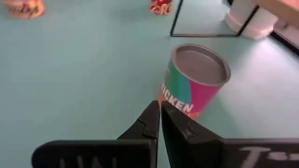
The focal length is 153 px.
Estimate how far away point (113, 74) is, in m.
0.239
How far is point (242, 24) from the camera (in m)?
0.385
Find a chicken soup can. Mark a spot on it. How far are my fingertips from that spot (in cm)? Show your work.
Where the fingertips would meet: at (163, 108), depth: about 10.9 cm
Chicken soup can: at (196, 80), depth: about 14.1 cm
Forward = object depth - fingertip depth = 14.1 - 10.9 = 3.2 cm
Right of the fingertips: about 3.4 cm
Down from the fingertips: about -2.0 cm
Straight-line distance = sqrt(forward^2 + right^2 + down^2) = sqrt(3.2^2 + 3.4^2 + (-2.0)^2) = 5.1 cm
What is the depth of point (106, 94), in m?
0.212
